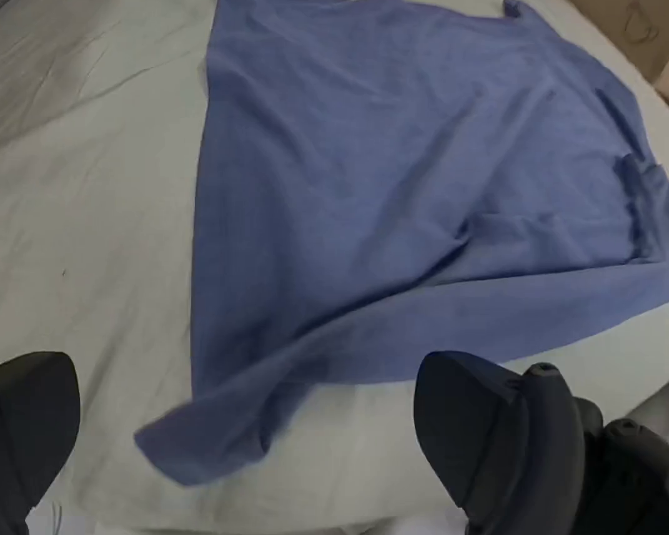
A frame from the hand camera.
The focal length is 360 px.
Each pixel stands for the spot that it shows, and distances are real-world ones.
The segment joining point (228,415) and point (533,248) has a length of 218 mm.
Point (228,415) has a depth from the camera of 148 mm.
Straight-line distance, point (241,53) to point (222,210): 167 mm.
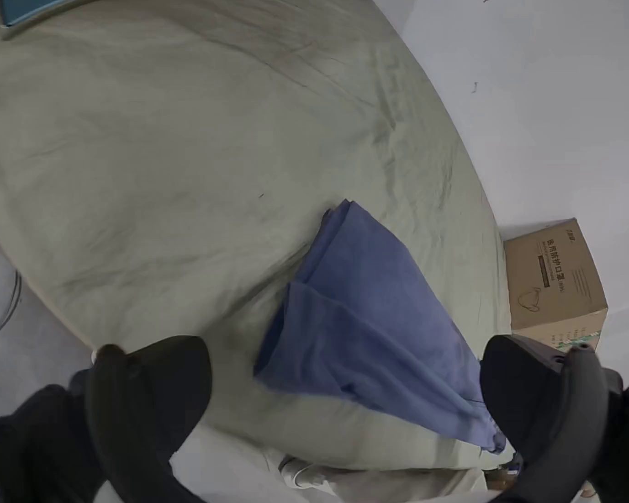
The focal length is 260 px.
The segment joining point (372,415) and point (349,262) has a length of 131 mm.
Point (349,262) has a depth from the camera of 204 mm.
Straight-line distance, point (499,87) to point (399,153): 902 mm.
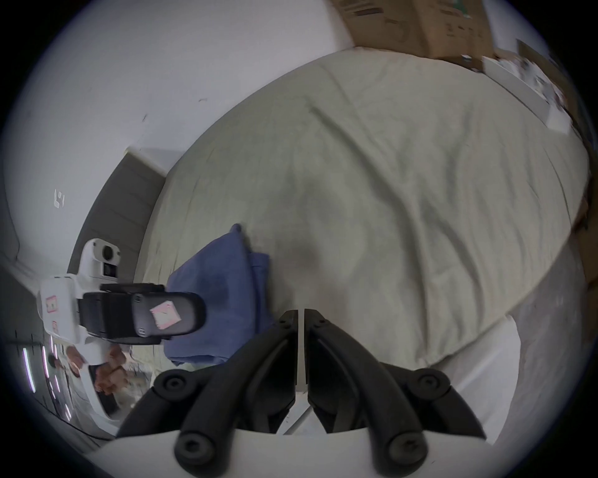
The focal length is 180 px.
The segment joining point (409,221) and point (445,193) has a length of 61 mm.
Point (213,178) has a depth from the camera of 427 mm.
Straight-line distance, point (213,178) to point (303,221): 342 mm.
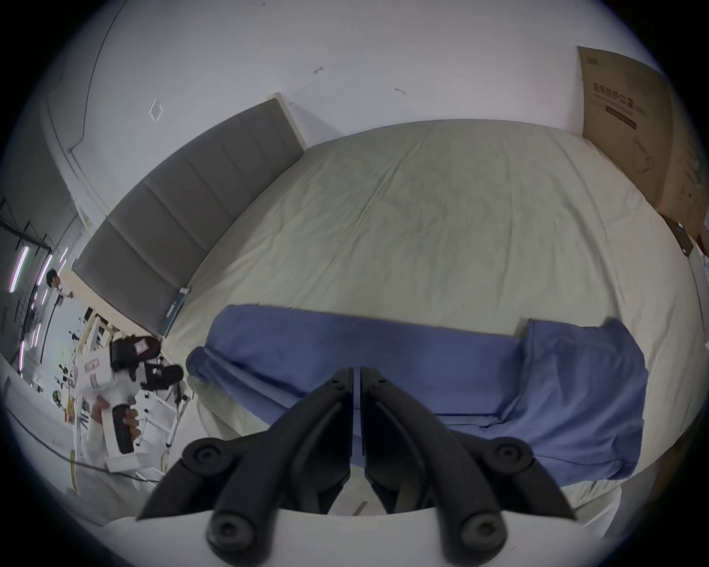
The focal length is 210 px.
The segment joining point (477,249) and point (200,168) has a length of 820 mm.
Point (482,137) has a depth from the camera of 491 mm.
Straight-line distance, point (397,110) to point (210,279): 1021 mm.
